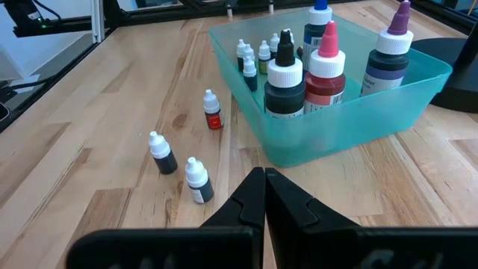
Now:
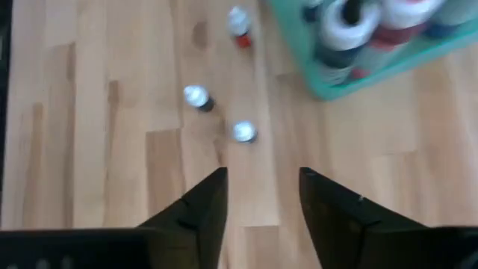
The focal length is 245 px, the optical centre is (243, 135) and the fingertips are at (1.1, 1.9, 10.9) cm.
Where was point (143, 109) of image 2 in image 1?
[104, 170]
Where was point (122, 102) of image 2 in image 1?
[87, 164]
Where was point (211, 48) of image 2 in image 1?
[186, 129]
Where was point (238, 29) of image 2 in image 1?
[209, 105]
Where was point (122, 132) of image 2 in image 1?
[72, 189]
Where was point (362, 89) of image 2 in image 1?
[318, 159]
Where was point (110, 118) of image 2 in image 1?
[67, 176]
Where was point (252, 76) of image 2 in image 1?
[217, 149]
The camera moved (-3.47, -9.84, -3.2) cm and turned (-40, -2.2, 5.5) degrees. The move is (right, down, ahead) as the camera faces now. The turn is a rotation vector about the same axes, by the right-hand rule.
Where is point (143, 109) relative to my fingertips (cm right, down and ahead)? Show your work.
Match in image 1: (104, 170)
Lens distortion: small
With the camera's turn undone = (104, 170) rotated by (40, 2.2, -5.5) degrees = (93, 0)
Disparity in y = 0 - 109 = -109 px
Pixels from centre = 0 - 135 = -135 px
Depth = (focal length * move down - pixels from centre * move ahead) / disparity = (245 * (-9.84) - (-135) * (-3.2)) / (-109) = (-2410.8 - 432) / (-109) = -2842.8 / (-109) = 26.1 cm
Right of the camera = (x - centre x) * depth / focal length = (143 - 243) * 26.1 / 245 = -10.7 cm
Down from the camera = (y - centre y) * depth / focal length = (109 - 135) * 26.1 / 245 = -2.8 cm
From the fingertips = (right, down, depth) - fingertips = (-10.7, -2.8, 26.1) - (1.1, 1.9, 10.9) = (-11.8, -4.7, 15.2) cm
Between the fingers? no
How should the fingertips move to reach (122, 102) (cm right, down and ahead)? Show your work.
Match in image 1: (87, 164)
Lens distortion: small
With the camera's turn undone = (87, 164) rotated by (40, 2.2, -5.5) degrees = (72, -5)
Disparity in y = -5 - 102 = -107 px
Pixels from centre = -5 - 135 = -140 px
Depth = (focal length * move down - pixels from centre * move ahead) / disparity = (245 * (-9.84) - (-140) * (-3.2)) / (-107) = (-2410.8 - 448) / (-107) = -2858.8 / (-107) = 26.7 cm
Right of the camera = (x - centre x) * depth / focal length = (122 - 243) * 26.7 / 245 = -13.2 cm
Down from the camera = (y - centre y) * depth / focal length = (102 - 135) * 26.7 / 245 = -3.6 cm
From the fingertips = (right, down, depth) - fingertips = (-13.2, -3.6, 26.7) - (1.1, 1.9, 10.9) = (-14.3, -5.5, 15.8) cm
Between the fingers? no
